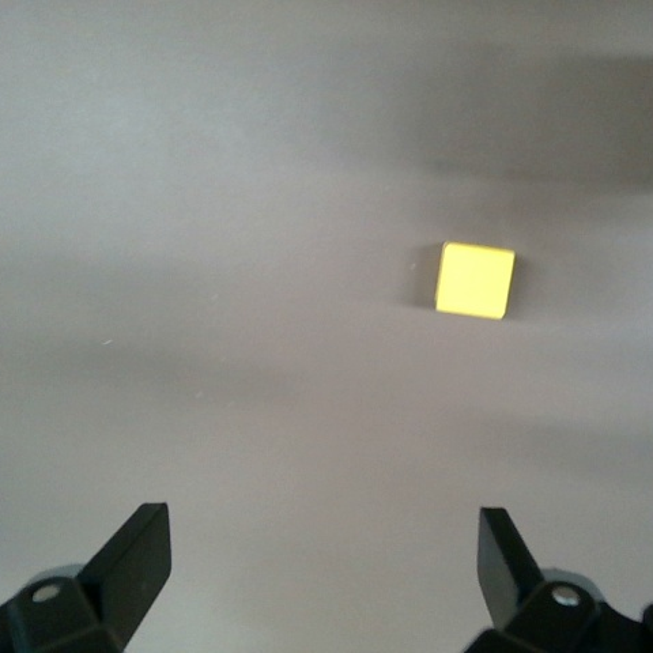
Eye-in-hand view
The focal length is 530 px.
[INFO] the block near <475, 280> forward separation from the jaw tips along the approach axis: 9.0 inches
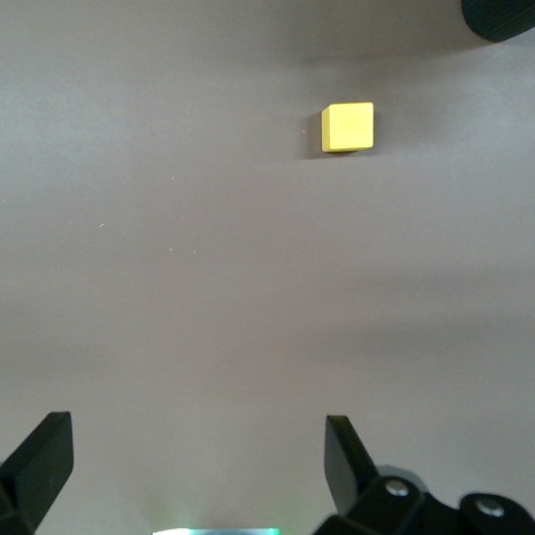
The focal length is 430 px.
[INFO] the block forward separation from the jaw tips along the approach axis: 13.6 inches
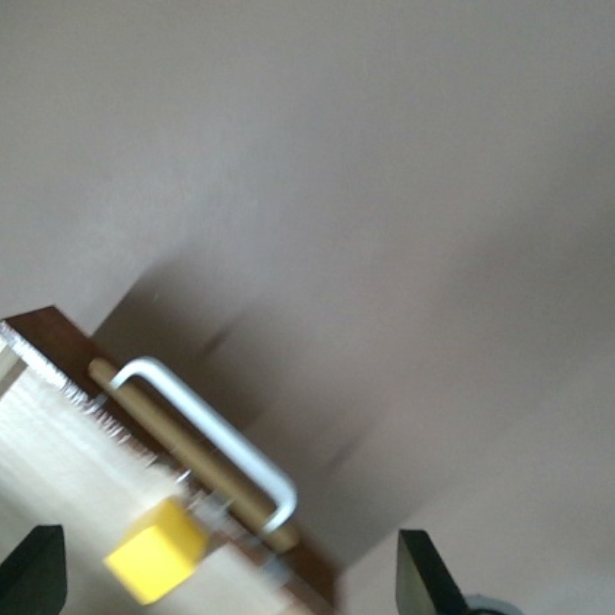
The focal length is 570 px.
[INFO] the block near <157, 557> forward separation from the jaw tips along the approach axis: 9.8 inches
